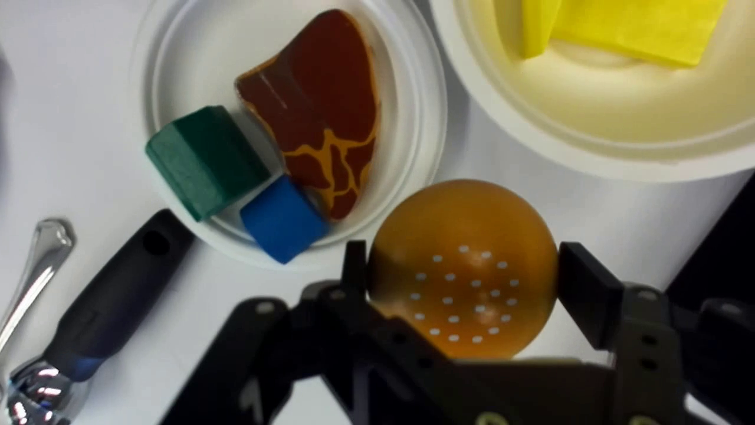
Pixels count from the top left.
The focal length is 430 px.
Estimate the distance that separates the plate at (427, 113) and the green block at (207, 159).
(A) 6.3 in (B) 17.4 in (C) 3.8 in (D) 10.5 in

C

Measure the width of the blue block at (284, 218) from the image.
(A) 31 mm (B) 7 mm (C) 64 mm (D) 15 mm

A

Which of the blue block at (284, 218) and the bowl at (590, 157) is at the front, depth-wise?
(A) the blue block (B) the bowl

B

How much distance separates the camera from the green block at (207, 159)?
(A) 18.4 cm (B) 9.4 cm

A

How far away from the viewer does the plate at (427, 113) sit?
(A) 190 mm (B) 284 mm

A

